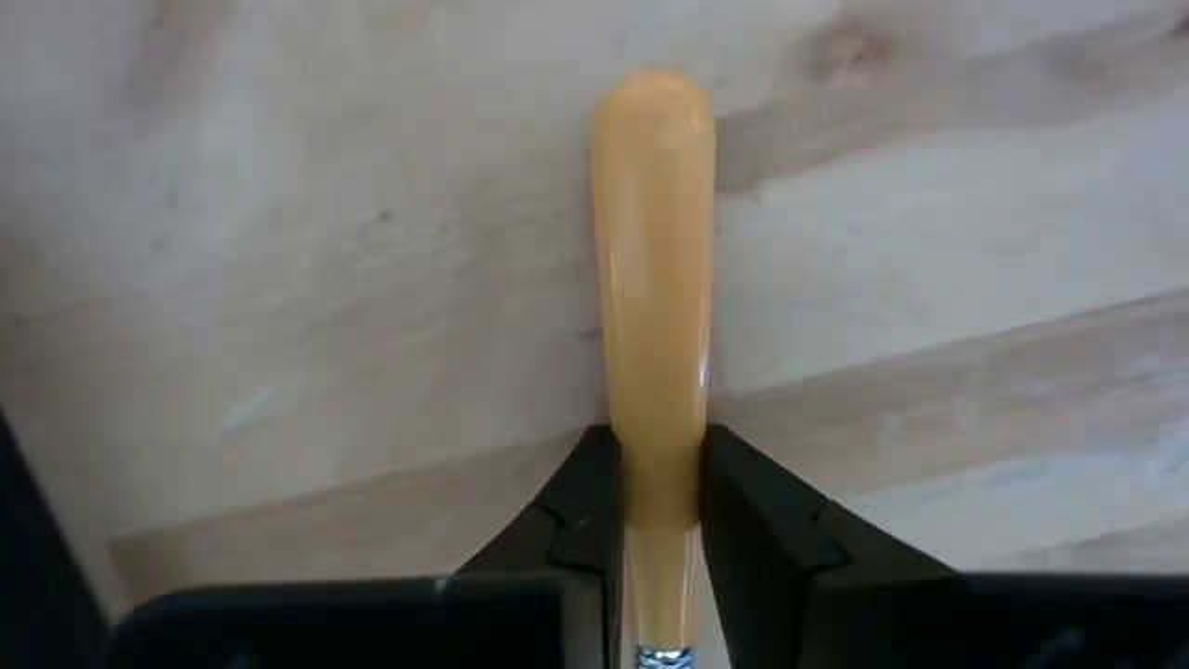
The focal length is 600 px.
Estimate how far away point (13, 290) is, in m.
0.098
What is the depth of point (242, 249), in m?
0.097
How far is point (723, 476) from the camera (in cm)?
8.4
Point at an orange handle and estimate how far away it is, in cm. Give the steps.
Pixel: (654, 119)
Edges: (606, 359), (705, 359)
Size in pixels = 705 - 606 = 99 px
Actual size ~ 1.5 cm
Distance = focal length * actual size / size in pixels = 600 * 1.5 / 99 = 9.1 cm
